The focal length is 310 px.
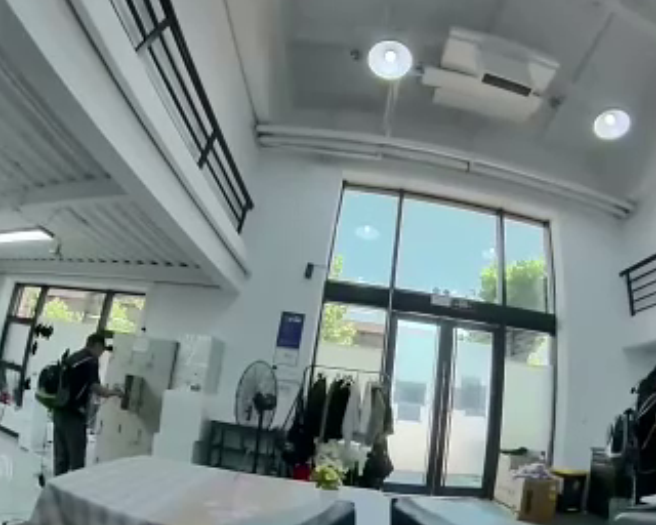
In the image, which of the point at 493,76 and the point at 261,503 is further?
the point at 493,76

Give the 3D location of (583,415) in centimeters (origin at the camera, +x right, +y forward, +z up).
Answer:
(347.4, 295.4, -188.1)

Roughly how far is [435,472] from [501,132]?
17.343 feet

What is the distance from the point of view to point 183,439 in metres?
2.767

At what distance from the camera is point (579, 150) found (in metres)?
4.376

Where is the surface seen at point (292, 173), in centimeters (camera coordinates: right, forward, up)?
(-53.9, 478.6, 133.9)

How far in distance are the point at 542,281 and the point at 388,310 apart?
253.0cm

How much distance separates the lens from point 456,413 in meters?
3.381

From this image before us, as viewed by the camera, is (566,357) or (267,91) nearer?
(566,357)

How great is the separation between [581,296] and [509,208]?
5.850 ft

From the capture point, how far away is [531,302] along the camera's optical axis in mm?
3989

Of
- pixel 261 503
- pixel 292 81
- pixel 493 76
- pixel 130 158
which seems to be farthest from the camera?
pixel 292 81

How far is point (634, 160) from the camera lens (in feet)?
12.646

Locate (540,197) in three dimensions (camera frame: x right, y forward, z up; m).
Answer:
(3.365, 4.469, 1.239)

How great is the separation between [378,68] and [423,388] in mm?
3934

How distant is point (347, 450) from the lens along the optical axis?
2812mm

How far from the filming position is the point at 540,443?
120.64 inches

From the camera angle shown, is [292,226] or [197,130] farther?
[292,226]

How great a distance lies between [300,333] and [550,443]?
3788mm

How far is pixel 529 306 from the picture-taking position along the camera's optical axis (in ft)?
13.000

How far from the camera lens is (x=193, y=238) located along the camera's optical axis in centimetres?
281.6

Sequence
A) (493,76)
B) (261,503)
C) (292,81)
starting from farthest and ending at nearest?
(292,81), (493,76), (261,503)

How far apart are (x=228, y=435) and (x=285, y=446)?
0.726 m
